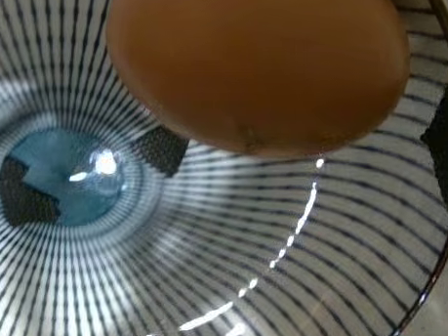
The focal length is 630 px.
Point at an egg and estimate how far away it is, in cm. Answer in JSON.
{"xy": [261, 50], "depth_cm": 11.0}
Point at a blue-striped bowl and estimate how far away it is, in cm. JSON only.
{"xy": [139, 333], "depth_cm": 18.3}
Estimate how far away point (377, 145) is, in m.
0.152
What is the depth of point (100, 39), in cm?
14.2
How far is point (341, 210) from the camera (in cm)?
16.3
